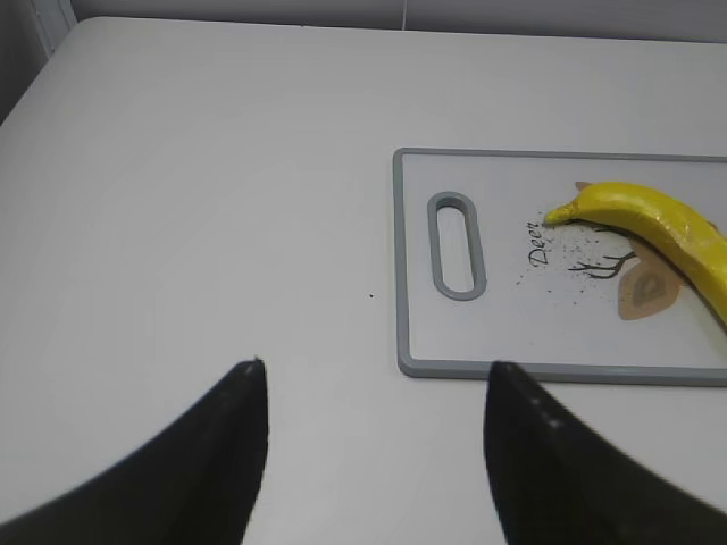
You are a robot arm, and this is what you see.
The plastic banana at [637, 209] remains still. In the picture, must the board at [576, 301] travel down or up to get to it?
up

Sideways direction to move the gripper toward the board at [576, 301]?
right

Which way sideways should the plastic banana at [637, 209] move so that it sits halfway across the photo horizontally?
left

